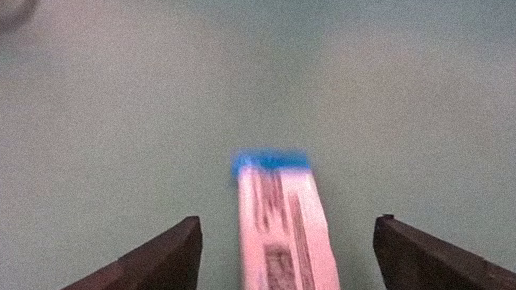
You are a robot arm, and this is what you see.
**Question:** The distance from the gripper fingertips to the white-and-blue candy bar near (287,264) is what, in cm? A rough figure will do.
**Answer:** 1

